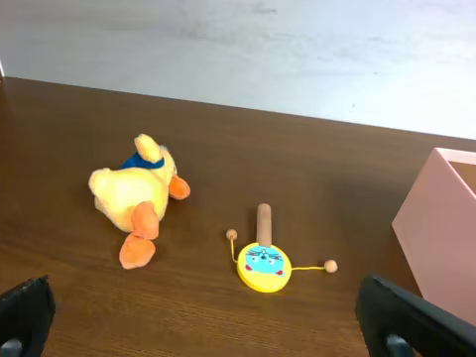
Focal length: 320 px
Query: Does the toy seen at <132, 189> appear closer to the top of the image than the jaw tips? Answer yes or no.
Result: yes
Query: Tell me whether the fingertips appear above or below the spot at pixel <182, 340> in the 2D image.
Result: above
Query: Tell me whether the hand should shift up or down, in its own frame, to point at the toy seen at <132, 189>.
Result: down
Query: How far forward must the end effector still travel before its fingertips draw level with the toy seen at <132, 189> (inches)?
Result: 8 inches
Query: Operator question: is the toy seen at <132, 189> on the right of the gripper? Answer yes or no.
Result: no
